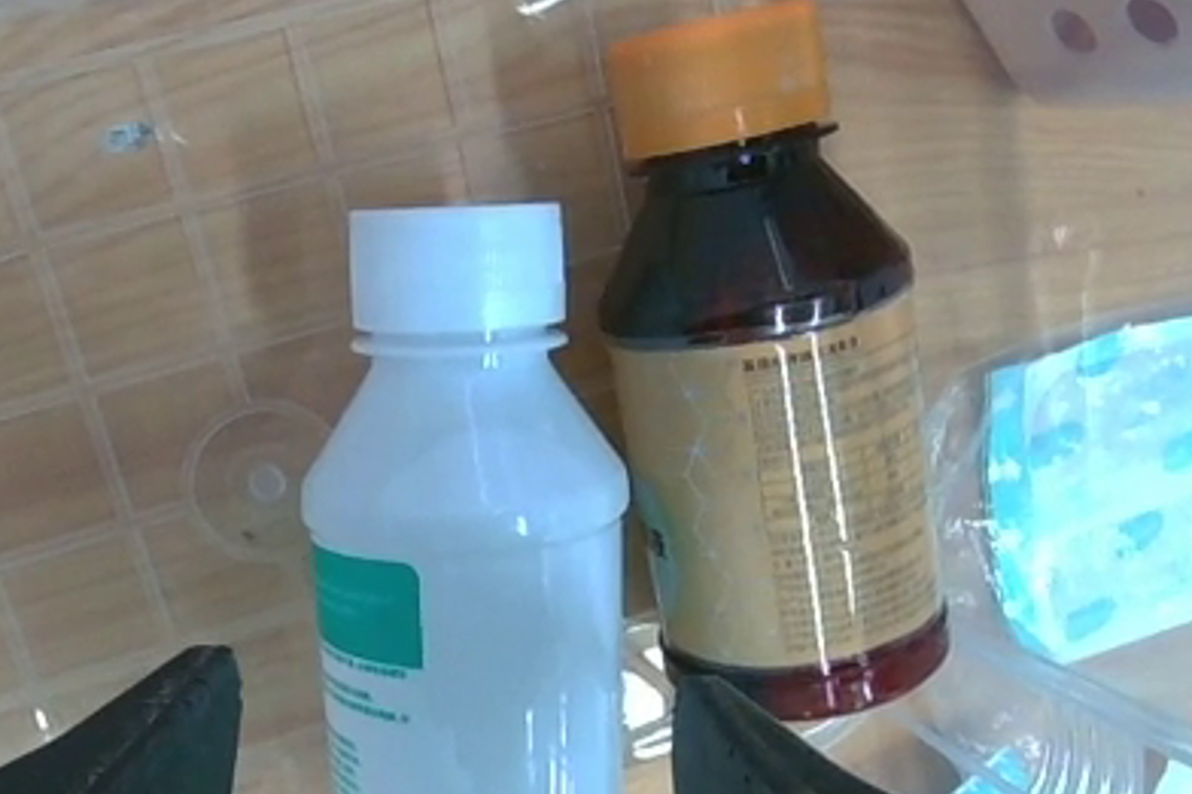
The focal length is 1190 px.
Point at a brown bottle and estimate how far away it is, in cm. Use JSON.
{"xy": [758, 330], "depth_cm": 16.0}
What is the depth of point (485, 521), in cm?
15.7
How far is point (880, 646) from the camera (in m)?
0.17
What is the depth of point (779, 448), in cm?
16.3
